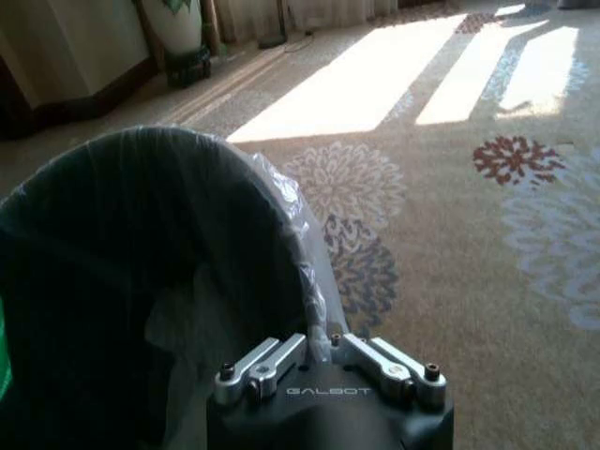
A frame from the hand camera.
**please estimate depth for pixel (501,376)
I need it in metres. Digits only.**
0.490

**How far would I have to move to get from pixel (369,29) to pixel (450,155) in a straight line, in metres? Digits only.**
1.262

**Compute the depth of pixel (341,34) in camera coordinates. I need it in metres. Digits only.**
1.929

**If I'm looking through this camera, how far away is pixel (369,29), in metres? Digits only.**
1.891

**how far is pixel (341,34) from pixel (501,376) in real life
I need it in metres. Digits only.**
1.823

